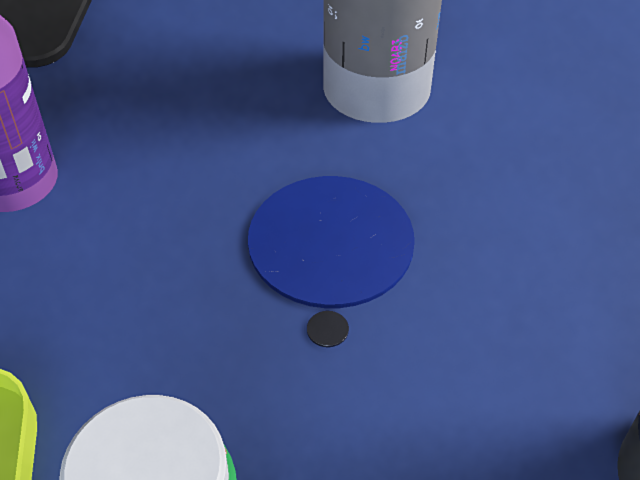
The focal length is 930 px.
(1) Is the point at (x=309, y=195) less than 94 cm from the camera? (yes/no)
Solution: yes
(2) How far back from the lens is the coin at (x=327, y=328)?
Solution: about 52.4 cm
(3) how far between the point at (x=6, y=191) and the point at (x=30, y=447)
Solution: about 17.2 cm
